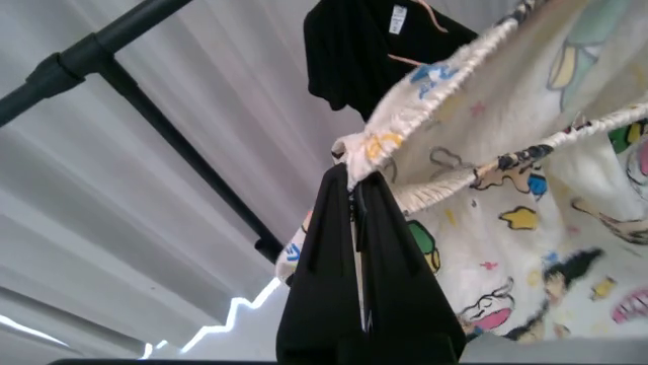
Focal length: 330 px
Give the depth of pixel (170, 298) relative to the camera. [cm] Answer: Around 129.0 cm.
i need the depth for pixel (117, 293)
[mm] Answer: Somewhere near 1217 mm.
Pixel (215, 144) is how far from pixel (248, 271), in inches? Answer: Just about 23.7 in.
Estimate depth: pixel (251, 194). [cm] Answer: Its depth is about 120.1 cm.
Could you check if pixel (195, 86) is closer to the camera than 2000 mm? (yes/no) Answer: yes
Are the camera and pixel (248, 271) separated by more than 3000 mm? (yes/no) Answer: no
